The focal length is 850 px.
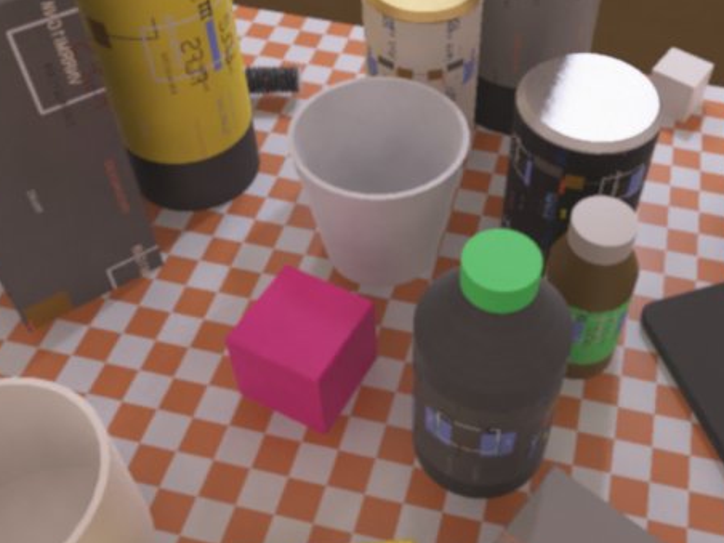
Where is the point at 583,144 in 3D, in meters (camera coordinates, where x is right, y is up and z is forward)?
(0.104, 0.059, 0.387)

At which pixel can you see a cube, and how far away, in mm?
[303, 348], 394 mm

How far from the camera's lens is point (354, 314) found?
1.326 ft

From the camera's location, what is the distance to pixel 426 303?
0.34 meters

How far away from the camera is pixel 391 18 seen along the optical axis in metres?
0.44

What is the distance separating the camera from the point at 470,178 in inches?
20.73

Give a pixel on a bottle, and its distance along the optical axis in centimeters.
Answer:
(487,367), 32.1 centimeters

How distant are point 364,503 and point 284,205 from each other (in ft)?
0.64

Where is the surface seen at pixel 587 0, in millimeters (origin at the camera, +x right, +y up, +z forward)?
(131, 158, 478)

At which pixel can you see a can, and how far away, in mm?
(577, 143), 388 mm

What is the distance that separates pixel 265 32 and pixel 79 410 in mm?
357

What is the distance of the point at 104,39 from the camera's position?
1.403 ft

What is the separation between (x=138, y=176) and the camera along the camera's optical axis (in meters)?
0.51

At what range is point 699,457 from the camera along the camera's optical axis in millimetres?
403

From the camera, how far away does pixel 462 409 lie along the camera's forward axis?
33.8cm
